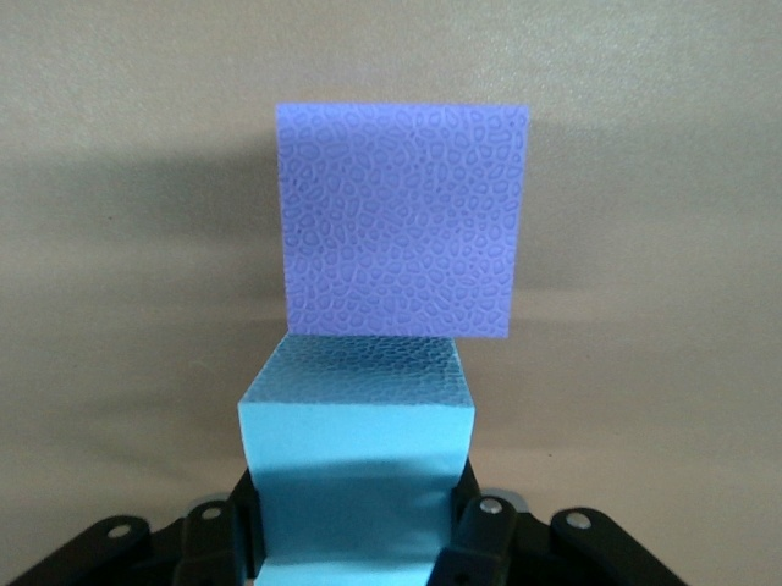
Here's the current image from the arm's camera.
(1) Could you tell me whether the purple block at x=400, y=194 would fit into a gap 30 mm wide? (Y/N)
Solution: N.
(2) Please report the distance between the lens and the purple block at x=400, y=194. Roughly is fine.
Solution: 115 mm.
